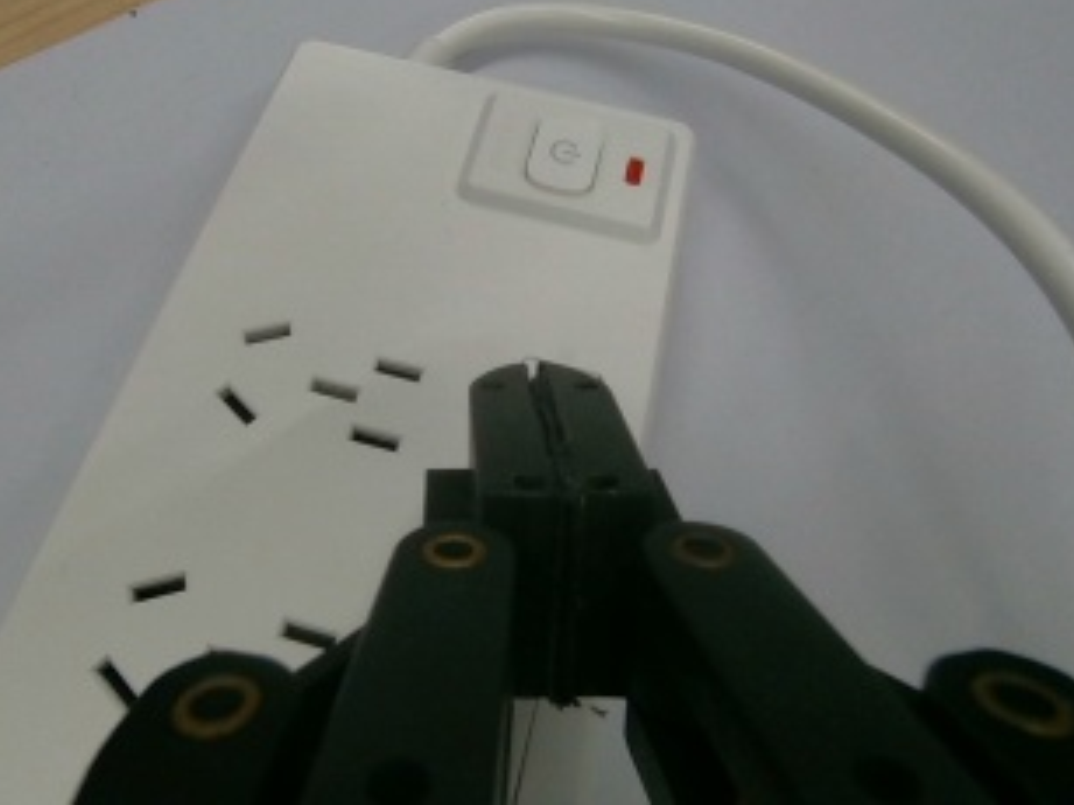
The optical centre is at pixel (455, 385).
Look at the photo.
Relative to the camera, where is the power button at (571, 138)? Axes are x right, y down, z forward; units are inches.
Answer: (0.9, -1.9, 5.7)
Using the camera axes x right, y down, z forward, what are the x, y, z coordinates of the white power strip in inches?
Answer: (-0.1, -1.0, 5.4)
